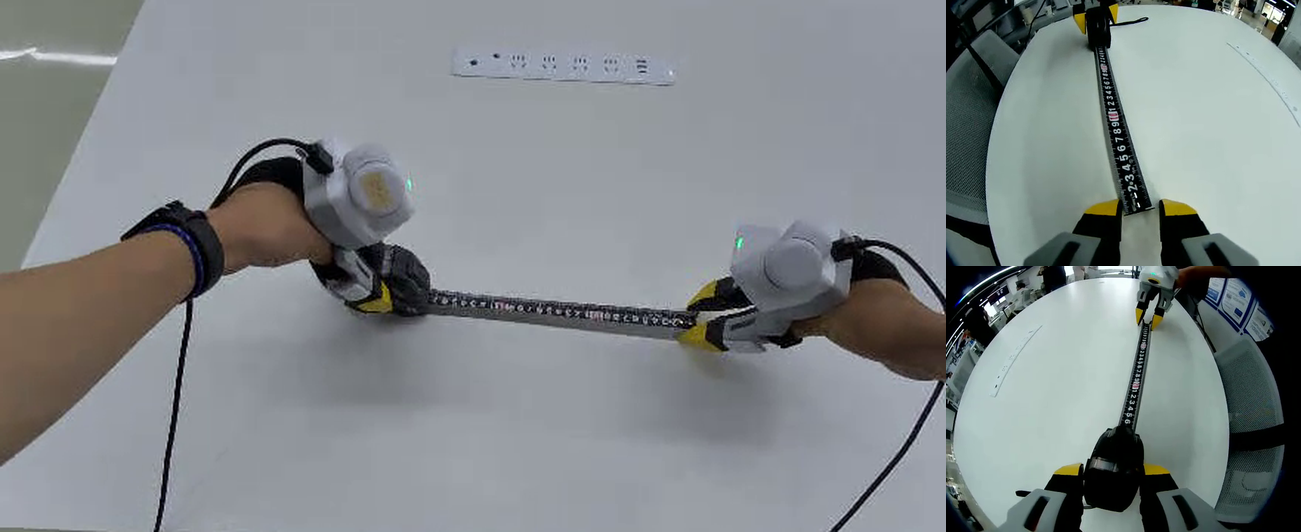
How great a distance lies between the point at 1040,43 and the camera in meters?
0.337

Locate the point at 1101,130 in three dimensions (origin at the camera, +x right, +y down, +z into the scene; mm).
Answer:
(-25, -3, 169)

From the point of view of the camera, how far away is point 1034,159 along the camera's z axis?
15.7 cm

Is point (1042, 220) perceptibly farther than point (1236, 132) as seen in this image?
No

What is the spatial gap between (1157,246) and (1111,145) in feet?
0.373

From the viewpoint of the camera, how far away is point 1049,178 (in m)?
0.145

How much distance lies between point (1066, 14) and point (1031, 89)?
0.963 metres

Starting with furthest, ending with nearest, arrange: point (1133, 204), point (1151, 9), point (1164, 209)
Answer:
point (1151, 9), point (1133, 204), point (1164, 209)

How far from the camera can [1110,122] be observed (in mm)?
160

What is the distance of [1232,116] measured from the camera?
0.166m

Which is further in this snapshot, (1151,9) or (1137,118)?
(1151,9)

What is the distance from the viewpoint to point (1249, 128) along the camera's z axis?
15.3cm

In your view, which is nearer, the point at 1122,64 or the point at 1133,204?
the point at 1133,204

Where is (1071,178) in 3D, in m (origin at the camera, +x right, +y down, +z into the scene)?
(-0.056, 0.047, 0.144)

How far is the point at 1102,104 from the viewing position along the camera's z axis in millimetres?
183

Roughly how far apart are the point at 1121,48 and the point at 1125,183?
24.9cm

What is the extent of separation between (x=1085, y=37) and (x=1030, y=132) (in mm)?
269

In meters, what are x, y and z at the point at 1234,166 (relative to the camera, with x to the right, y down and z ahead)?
(0.125, 0.039, 0.132)

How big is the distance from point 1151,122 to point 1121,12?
0.503 meters

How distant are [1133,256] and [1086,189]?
0.081m

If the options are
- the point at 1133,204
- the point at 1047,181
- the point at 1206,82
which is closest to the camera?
the point at 1133,204

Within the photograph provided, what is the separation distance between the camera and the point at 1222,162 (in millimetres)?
137

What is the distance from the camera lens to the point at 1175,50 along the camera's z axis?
0.250 m
